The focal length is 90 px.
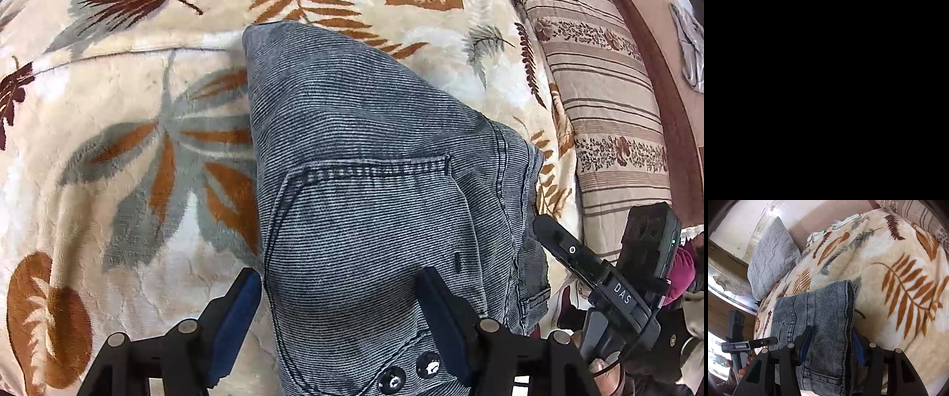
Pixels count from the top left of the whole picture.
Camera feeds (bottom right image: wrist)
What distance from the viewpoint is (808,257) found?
15.81 inches

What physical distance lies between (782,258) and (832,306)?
1.518ft

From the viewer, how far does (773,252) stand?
41.4cm

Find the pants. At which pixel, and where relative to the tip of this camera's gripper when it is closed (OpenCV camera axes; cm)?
[822, 308], offset (-1.2, -2.9, 1.0)

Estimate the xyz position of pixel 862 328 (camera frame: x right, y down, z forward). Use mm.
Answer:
(51, 39, 137)

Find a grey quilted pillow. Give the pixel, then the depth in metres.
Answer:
[772, 260], 0.436 metres

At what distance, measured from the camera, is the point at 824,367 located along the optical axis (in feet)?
0.328

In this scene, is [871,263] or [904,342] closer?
[904,342]

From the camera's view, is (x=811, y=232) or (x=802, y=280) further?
(x=811, y=232)

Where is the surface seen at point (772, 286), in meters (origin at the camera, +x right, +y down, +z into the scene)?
(-0.422, -0.124, 0.568)

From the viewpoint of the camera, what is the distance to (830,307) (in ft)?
0.445

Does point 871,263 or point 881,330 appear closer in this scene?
point 881,330

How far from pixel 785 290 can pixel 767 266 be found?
0.262 metres

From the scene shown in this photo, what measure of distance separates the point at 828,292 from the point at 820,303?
2.1 cm

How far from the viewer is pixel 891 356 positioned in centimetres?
6.2

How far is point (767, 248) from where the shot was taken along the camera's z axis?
407mm

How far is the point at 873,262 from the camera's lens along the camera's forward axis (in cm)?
16.8

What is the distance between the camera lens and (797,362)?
6.3 centimetres

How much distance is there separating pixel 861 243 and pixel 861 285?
0.152 metres
